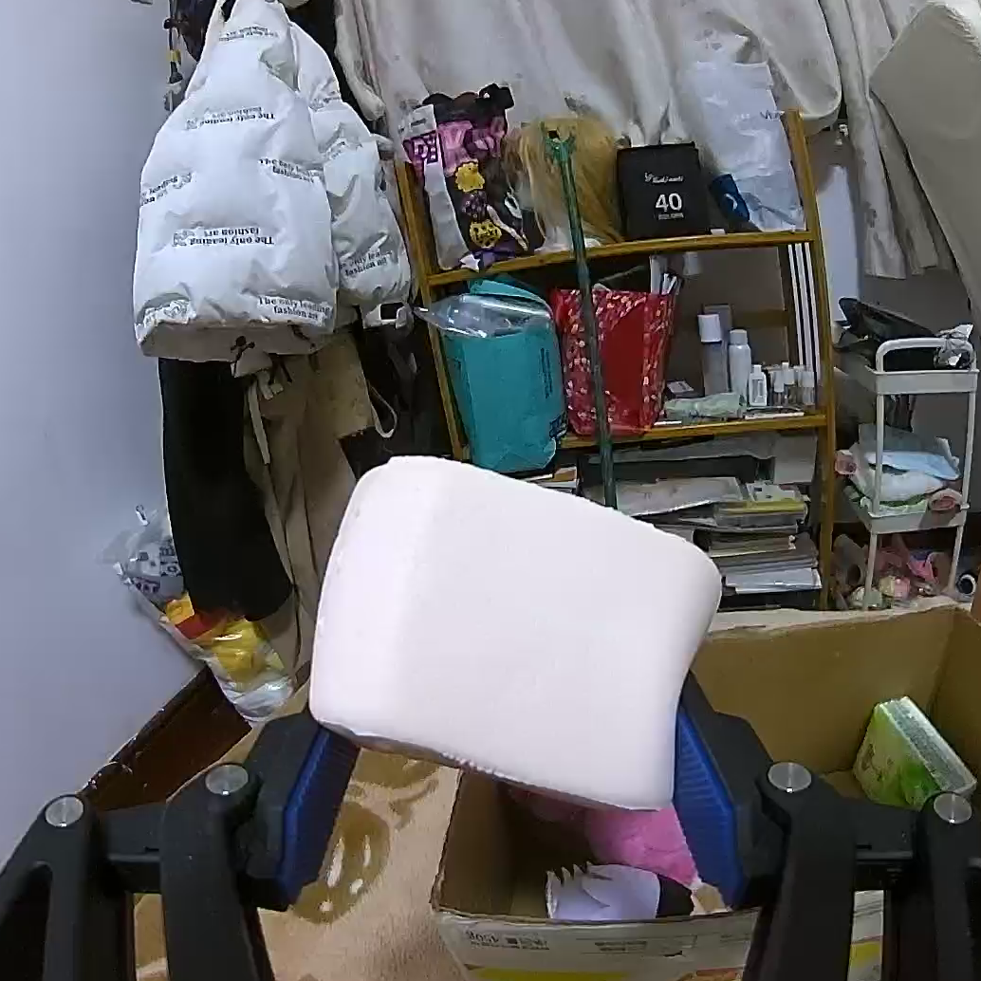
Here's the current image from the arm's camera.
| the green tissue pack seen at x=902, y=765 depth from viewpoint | 21.9 centimetres |
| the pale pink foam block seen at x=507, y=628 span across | 6.5 centimetres |
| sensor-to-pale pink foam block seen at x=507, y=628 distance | 9.3 centimetres |
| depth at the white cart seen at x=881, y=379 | 71.9 centimetres |
